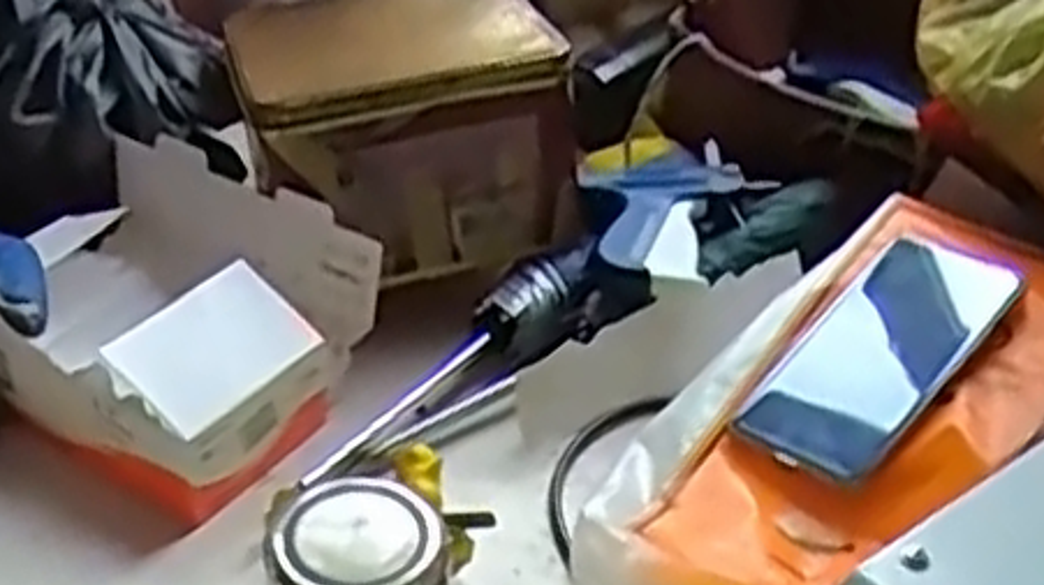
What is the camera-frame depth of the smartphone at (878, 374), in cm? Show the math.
Edges: (965, 253), (787, 461)
Real size parallel to the image plane ~ 14.2 cm
Size in pixels = sqrt((965 - 787)**2 + (461 - 253)**2) = 274 px
Focal length ~ 1420 px
Depth = focal length * real size / size in pixels = 1420 * 14.2 / 274 = 73.6 cm
